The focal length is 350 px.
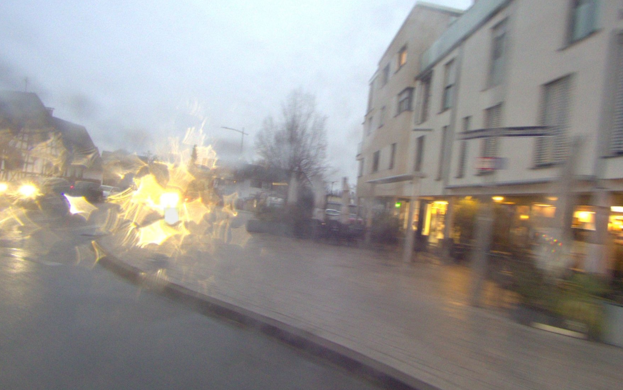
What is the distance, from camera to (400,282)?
7.25 m

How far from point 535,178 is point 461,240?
579 centimetres

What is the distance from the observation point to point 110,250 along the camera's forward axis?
8069 millimetres

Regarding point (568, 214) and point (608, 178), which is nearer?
point (568, 214)

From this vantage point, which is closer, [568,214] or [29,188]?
[568,214]

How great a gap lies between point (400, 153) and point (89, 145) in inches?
1878

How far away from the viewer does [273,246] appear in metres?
11.7

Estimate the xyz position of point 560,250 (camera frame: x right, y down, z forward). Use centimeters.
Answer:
(406, 87, 553)

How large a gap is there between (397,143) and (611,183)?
46.2 feet

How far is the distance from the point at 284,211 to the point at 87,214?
10749 millimetres

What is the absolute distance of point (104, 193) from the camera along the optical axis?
36.1 metres

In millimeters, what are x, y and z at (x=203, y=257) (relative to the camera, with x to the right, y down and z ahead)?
(-2462, 1373, 8114)

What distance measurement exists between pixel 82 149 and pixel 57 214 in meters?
37.0

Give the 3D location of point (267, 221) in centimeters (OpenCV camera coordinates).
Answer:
(-217, 131, 1774)

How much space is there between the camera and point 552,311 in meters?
5.27

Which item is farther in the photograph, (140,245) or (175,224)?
(175,224)

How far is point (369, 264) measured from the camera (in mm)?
9962

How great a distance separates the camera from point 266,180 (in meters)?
22.3

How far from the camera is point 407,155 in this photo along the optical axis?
2070cm

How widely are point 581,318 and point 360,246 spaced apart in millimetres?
11014

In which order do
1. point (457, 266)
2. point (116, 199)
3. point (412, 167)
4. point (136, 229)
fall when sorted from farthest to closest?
point (116, 199) → point (412, 167) → point (136, 229) → point (457, 266)

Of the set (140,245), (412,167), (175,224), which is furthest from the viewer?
(412,167)

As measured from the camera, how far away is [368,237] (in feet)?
55.0
